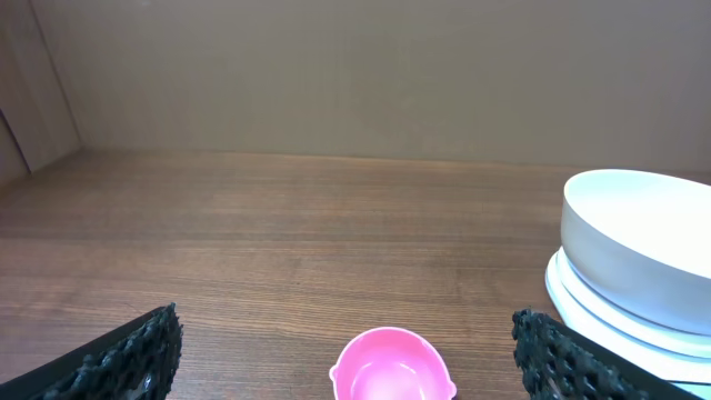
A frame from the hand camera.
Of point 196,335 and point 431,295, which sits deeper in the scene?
Point 431,295.
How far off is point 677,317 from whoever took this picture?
9.5in.
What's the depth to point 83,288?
13.3in.
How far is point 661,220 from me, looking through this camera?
13.4in.
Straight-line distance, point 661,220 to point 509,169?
10.4in.
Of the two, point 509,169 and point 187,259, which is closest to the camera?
Point 187,259.
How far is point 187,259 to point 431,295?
10.0in.
